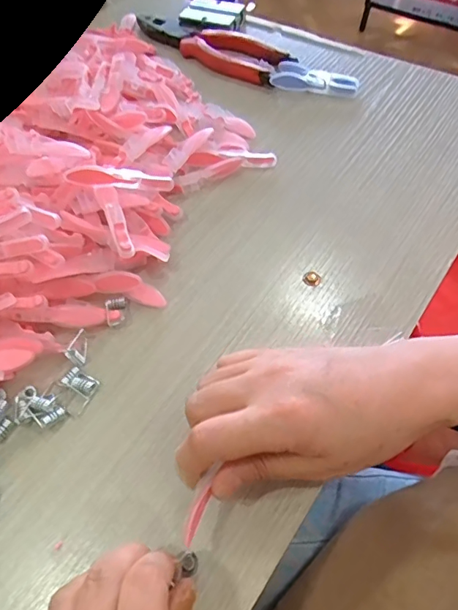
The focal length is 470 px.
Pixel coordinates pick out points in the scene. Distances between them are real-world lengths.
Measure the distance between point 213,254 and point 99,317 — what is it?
92mm

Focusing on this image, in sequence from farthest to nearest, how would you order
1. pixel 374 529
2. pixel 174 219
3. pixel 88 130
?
1. pixel 88 130
2. pixel 174 219
3. pixel 374 529

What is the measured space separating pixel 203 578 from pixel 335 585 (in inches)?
3.86

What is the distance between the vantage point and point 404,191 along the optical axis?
364 mm

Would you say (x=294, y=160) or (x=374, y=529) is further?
(x=294, y=160)

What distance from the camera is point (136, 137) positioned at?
0.39m

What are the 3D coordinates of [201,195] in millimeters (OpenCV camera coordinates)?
(-22, -88, 380)

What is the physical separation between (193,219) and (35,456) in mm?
199

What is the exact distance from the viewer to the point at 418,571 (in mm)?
258

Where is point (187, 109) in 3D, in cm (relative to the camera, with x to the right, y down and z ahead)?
(-3.7, -17.7, 42.6)

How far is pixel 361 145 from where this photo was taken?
0.40 m

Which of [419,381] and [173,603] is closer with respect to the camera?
[173,603]

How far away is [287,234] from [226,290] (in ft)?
0.22

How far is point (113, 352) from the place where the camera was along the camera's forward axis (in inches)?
12.27

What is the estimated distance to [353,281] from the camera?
323mm

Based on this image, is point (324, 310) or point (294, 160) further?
point (294, 160)

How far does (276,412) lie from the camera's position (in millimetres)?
213

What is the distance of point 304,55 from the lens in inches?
19.10

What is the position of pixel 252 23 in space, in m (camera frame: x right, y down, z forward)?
(0.026, -0.310, 0.517)

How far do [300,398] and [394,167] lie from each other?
0.794 ft

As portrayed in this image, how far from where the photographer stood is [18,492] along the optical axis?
267mm

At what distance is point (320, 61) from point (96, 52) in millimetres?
221

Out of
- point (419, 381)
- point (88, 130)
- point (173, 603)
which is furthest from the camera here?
point (88, 130)
